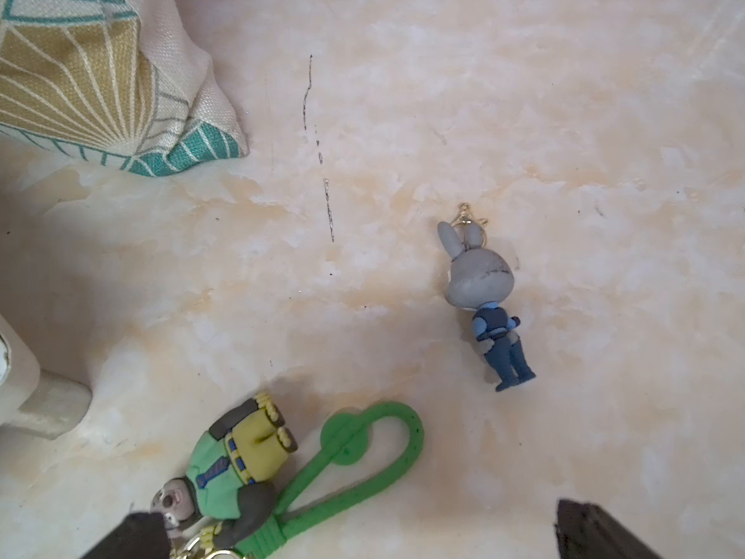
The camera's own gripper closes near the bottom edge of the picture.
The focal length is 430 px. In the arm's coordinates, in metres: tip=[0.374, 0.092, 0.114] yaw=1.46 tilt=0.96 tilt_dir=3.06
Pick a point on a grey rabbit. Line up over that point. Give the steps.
Grey rabbit: at (480, 280)
Spot straight below the gripper: (368, 544)
Gap right in the image ≈ 0.054 m
Gap up in the image ≈ 0.105 m
Image right, in the arm's axes = (cos(yaw), sin(yaw)) = (cos(1.46), sin(1.46)) = (0.111, 0.994)
Image up, in the arm's axes = (-sin(yaw), cos(yaw)) = (-0.994, 0.111)
Move = gap right × image right + gap up × image up = 0.054 × (0.111, 0.994) + 0.105 × (-0.994, 0.111) = (-0.098, 0.065) m
Target = tip + move = (0.374, 0.092) + (-0.098, 0.065) = (0.276, 0.157) m
Length of the move = √((-0.098)² + 0.065²) = 0.118 m
Lined up to begin with (within 0.02 m)? 0.118 ≥ 0.02, so no
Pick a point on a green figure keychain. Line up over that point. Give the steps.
Green figure keychain: at (344, 431)
Spot straight below the gripper: (368, 544)
Gap right in the image ≈ -0.011 m
Gap up in the image ≈ 0.043 m
Image right, in the arm's axes = (cos(yaw), sin(yaw)) = (cos(1.46), sin(1.46)) = (0.111, 0.994)
Image up, in the arm's axes = (-sin(yaw), cos(yaw)) = (-0.994, 0.111)
Move = gap right × image right + gap up × image up = -0.011 × (0.111, 0.994) + 0.043 × (-0.994, 0.111) = (-0.044, -0.006) m
Target = tip + move = (0.374, 0.092) + (-0.044, -0.006) = (0.330, 0.086) m
Length of the move = √((-0.044)² + (-0.006)²) = 0.044 m
Lined up to begin with (within 0.02 m)? 0.044 ≥ 0.02, so no
